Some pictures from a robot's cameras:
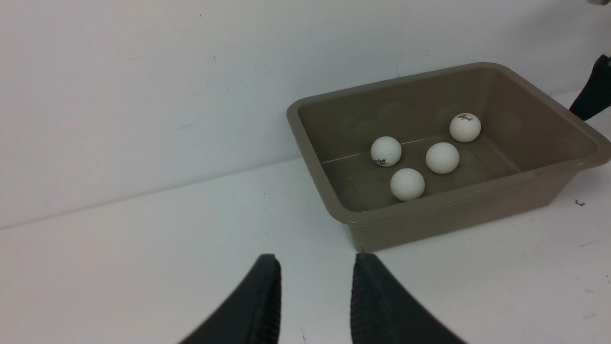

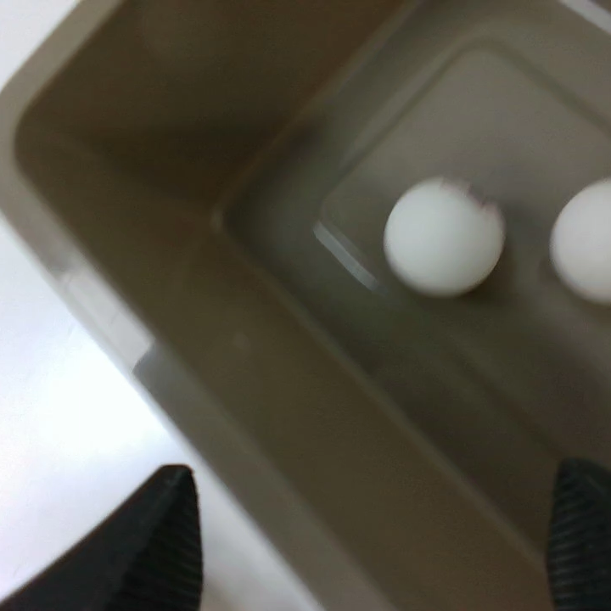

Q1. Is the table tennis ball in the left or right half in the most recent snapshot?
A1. right

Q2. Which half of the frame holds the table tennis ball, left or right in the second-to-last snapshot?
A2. right

